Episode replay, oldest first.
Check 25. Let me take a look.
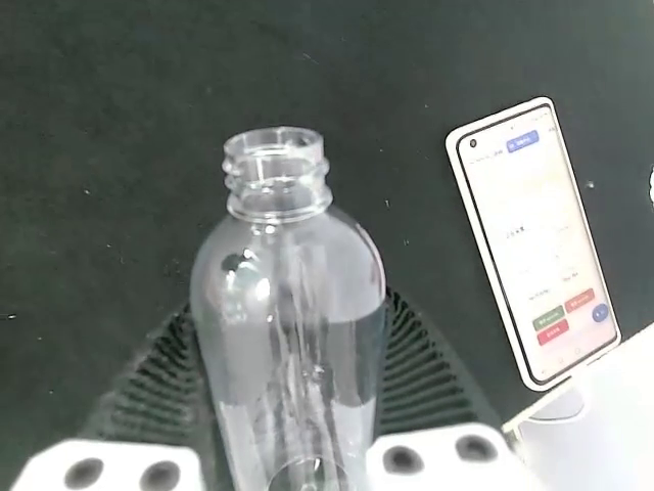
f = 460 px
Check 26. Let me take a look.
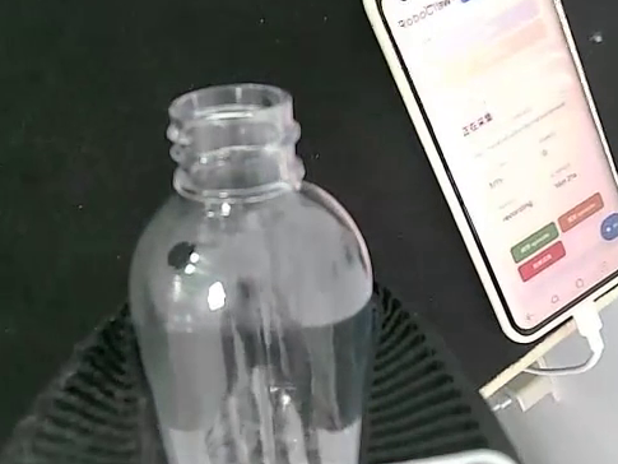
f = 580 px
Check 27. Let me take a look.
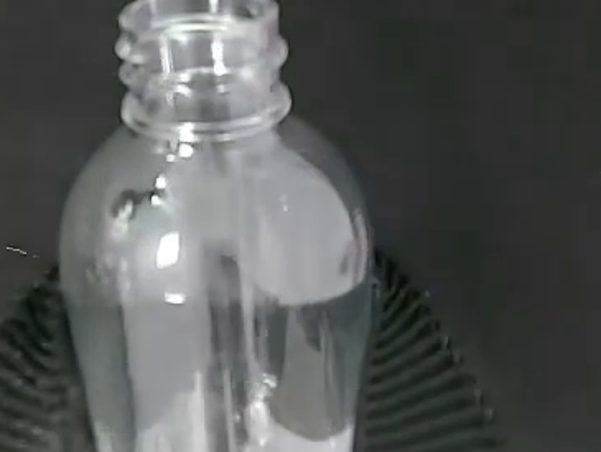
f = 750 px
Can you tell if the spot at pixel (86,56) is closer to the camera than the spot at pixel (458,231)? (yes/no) Yes.
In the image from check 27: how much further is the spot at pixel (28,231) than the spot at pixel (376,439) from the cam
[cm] 11.3 cm.
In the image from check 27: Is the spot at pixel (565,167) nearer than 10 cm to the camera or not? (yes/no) No.
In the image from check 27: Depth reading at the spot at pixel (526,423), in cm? 24.7 cm.
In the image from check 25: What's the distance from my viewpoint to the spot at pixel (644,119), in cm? 29.7 cm.
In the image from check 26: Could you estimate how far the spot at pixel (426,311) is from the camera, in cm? 23.8 cm.
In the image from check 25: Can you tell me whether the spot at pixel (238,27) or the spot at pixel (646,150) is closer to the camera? The spot at pixel (238,27).
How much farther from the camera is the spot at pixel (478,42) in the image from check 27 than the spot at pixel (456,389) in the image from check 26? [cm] 11.1 cm.
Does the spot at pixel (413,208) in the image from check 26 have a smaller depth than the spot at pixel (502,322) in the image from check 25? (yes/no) Yes.
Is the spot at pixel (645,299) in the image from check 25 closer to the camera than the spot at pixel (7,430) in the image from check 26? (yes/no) No.
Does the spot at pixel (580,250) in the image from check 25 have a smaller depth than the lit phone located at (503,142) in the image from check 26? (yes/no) No.
